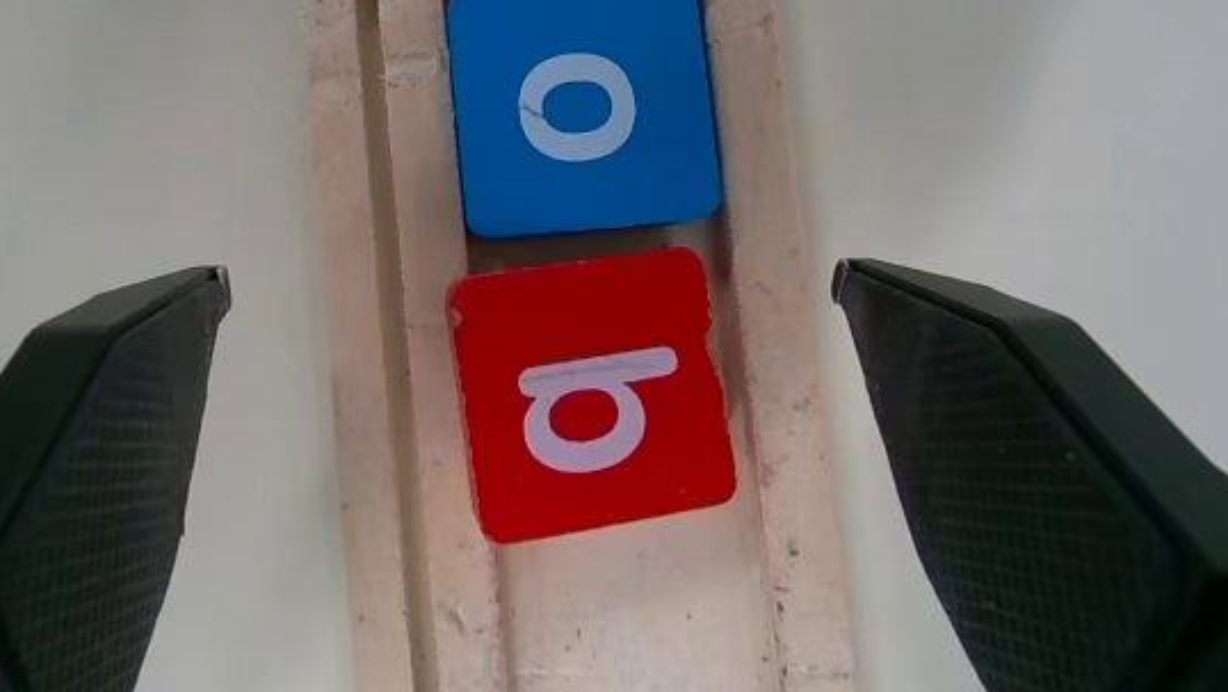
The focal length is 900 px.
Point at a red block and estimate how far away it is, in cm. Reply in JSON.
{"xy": [587, 377], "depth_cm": 11.3}
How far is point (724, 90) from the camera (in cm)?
12.3
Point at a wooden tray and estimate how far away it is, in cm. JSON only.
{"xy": [683, 640], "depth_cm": 12.2}
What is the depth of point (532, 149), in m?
0.118
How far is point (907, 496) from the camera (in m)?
0.089
